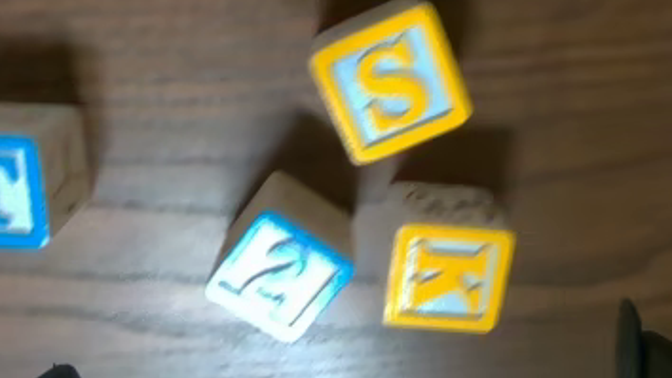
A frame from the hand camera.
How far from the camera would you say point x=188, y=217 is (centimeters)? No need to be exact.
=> 19 centimeters
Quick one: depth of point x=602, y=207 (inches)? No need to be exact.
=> 7 inches
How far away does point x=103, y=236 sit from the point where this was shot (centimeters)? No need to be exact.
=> 19 centimeters
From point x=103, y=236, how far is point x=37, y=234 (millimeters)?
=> 34 millimeters
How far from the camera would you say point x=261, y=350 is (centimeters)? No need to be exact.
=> 21 centimeters
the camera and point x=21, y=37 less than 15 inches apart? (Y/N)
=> Y
